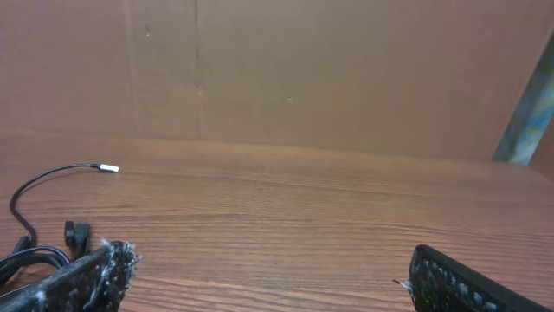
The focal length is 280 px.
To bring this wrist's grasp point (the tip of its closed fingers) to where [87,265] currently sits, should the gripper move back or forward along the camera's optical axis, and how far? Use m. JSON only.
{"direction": "back", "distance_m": 0.022}

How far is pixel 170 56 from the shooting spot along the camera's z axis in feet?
1.872

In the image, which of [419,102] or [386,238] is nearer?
[386,238]

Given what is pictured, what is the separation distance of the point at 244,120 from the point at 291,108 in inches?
4.15

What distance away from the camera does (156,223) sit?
1.242 ft

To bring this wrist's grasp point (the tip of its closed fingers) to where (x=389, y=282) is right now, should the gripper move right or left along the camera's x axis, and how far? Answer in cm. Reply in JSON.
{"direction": "right", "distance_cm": 13.0}

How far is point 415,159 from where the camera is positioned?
0.620 metres

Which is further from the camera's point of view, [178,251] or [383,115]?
[383,115]

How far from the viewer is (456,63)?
557mm

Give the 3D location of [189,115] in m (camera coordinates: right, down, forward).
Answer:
(-0.189, -0.086, 0.621)

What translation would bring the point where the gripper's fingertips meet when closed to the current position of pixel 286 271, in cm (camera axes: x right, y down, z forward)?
(1.4, 9.8, 22.4)

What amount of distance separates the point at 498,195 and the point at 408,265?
11.79 inches

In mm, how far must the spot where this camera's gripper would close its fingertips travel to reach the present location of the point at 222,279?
239

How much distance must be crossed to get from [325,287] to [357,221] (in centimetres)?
13.3

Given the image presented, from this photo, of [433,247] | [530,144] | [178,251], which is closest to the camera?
[178,251]

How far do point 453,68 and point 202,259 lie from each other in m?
0.582

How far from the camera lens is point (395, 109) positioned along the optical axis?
0.599m

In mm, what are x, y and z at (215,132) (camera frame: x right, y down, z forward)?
(-132, -51, 634)

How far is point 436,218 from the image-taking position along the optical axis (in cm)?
42.5

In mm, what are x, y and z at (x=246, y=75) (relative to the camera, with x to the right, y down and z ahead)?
(-59, -163, 581)

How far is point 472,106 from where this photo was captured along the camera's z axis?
0.591 m

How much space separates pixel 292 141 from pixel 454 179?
0.333m

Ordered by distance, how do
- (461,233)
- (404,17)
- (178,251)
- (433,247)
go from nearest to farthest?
(178,251), (433,247), (461,233), (404,17)

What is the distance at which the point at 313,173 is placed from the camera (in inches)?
20.96

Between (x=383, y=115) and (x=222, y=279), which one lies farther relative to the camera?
(x=383, y=115)

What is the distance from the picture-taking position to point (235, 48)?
560 mm

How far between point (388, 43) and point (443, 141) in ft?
0.843
